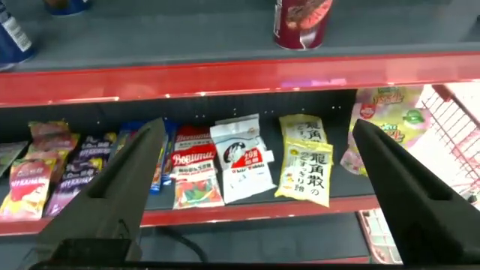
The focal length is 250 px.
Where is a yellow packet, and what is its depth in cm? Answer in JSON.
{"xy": [307, 164], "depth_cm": 66.2}
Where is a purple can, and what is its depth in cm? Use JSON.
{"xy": [301, 14], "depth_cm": 27.5}
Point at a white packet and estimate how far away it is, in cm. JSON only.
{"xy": [235, 136], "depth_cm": 69.2}
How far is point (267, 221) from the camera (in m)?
0.98
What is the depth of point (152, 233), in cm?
95.9
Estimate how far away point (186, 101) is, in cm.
72.9
